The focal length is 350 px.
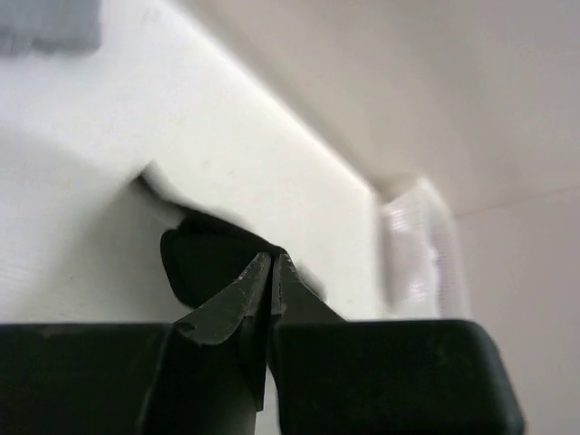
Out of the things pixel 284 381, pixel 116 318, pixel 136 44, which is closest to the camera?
pixel 284 381

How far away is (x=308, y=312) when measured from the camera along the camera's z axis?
0.084 metres

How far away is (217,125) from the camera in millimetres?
530

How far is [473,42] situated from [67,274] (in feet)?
2.040

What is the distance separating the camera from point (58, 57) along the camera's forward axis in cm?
33.8

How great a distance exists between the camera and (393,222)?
0.830m

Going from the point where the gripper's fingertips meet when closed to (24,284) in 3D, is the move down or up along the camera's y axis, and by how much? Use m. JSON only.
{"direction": "down", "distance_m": 0.034}

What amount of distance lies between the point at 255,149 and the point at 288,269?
488 mm

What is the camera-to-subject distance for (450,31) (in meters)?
0.523

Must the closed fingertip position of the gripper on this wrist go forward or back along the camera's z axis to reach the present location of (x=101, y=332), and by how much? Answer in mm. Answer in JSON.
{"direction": "back", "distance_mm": 116}

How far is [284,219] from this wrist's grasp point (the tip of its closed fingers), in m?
0.442

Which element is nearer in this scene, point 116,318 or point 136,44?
point 116,318

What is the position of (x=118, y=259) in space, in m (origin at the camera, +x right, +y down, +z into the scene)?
(-0.166, 0.037, 0.353)

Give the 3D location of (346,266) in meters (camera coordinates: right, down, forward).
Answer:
(0.127, 0.089, 0.711)

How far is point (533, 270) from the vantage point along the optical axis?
0.804m

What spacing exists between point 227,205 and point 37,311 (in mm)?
263

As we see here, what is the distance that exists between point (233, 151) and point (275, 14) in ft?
0.697

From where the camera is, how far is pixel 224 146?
20.79 inches

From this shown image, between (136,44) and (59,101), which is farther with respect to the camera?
(136,44)

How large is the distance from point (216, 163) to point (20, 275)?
0.280 metres

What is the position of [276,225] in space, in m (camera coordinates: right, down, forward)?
(-0.010, 0.004, 0.573)

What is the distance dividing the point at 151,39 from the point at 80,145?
209mm

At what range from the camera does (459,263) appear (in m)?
0.920

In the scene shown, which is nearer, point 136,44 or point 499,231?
point 136,44

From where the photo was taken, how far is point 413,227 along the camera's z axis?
2.721 feet

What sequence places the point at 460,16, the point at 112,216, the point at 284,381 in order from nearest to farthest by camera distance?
the point at 284,381, the point at 112,216, the point at 460,16

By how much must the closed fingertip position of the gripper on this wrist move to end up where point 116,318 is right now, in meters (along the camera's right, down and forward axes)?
(-0.155, 0.075, 0.186)
